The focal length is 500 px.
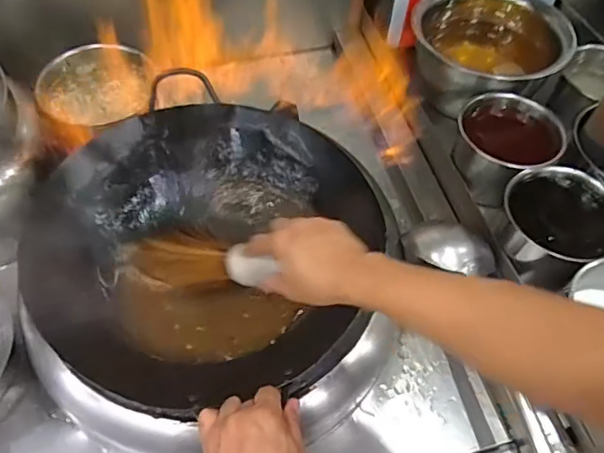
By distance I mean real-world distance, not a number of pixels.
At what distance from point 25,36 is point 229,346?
0.876 m

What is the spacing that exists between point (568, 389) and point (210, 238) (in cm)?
50.5

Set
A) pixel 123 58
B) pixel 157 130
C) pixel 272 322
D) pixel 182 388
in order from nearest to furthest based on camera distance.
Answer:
pixel 182 388
pixel 272 322
pixel 157 130
pixel 123 58

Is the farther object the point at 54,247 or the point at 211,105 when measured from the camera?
the point at 211,105

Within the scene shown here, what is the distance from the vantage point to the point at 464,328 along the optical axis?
40.1cm

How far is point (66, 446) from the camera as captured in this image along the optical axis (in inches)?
25.87

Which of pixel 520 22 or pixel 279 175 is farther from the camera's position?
pixel 520 22

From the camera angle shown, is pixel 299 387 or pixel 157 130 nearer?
pixel 299 387

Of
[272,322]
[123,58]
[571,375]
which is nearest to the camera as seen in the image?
[571,375]

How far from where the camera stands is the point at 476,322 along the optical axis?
0.392m

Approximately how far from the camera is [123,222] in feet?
2.374

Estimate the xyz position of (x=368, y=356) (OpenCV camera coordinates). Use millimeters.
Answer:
(97, 191, 735)

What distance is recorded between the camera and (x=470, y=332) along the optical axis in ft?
1.302

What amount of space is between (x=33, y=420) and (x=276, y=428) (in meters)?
0.423

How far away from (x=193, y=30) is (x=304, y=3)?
0.475 meters

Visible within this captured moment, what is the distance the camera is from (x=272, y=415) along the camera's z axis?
44.4cm

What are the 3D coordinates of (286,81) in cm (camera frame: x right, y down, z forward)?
(-2.4, -21.7, 75.0)

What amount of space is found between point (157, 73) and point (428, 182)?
0.477 metres

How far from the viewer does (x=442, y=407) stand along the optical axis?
70.3cm

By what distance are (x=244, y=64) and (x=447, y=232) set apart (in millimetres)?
389

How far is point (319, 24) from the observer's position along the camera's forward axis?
114.2cm

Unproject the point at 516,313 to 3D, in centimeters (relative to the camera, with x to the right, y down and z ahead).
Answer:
(15.7, 6.4, 36.8)

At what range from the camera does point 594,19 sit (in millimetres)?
1097
